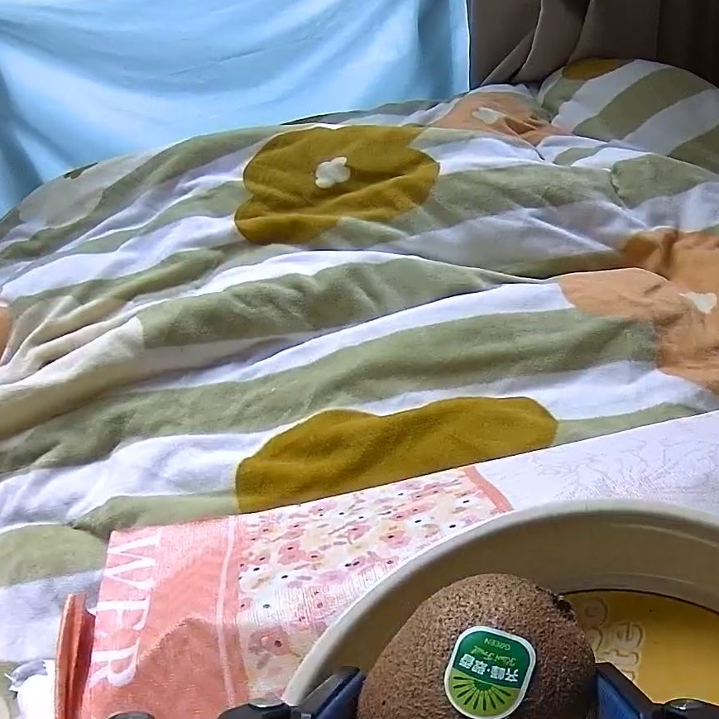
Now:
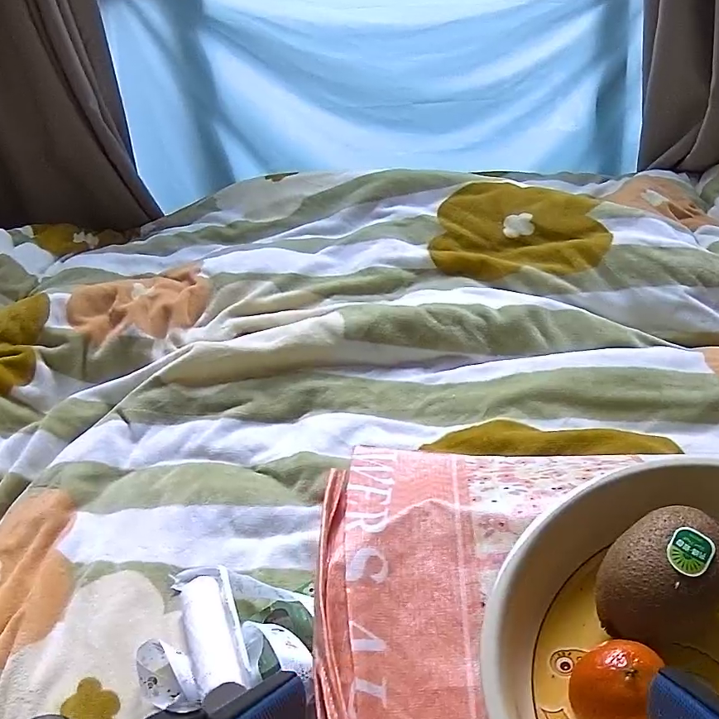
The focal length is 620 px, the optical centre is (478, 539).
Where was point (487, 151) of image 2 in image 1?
[304, 97]
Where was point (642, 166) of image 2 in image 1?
[474, 84]
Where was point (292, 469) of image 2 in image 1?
[106, 521]
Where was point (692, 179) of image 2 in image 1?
[532, 88]
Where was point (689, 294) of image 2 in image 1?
[536, 216]
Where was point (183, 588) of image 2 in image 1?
[19, 689]
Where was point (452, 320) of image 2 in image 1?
[262, 300]
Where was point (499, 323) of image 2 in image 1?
[316, 292]
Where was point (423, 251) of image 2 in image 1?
[229, 224]
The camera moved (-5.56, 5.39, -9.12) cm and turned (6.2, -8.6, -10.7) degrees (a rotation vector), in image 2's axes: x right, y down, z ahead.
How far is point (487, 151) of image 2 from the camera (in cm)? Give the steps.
Match in image 1: (304, 97)
Lens distortion: too large to triangulate
Depth ≈ 119.7 cm
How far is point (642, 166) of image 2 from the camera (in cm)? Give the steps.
Match in image 1: (474, 84)
Lens distortion: too large to triangulate
Depth ≈ 112.9 cm
